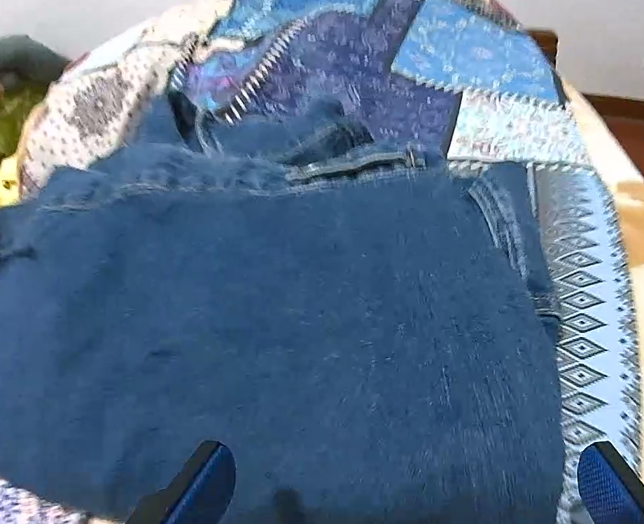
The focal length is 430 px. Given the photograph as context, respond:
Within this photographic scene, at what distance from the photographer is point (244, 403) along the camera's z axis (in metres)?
0.167

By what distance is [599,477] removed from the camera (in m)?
0.080

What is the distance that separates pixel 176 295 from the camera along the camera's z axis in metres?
0.217

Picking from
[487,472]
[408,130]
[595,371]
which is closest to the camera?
[487,472]

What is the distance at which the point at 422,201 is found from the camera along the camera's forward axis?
8.65 inches

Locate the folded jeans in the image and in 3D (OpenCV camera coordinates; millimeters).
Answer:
(277,344), at (-19, 34, 182)

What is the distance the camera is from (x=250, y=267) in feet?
0.716

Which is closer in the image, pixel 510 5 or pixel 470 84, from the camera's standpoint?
pixel 470 84

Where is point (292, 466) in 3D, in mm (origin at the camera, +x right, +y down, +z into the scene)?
(-13, 74, 147)

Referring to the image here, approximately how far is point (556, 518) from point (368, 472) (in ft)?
0.238

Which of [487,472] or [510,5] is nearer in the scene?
[487,472]

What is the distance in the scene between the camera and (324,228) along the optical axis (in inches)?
8.89

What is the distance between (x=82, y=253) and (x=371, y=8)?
17.16 inches

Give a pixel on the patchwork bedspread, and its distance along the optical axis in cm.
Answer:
(585,316), 17.7 cm

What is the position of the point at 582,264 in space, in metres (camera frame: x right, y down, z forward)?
(0.136, -0.003, 0.199)

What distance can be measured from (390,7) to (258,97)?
9.22 inches

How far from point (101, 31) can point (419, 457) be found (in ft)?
5.761

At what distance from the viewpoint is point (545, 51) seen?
60.7 centimetres

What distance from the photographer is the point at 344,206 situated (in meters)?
0.235
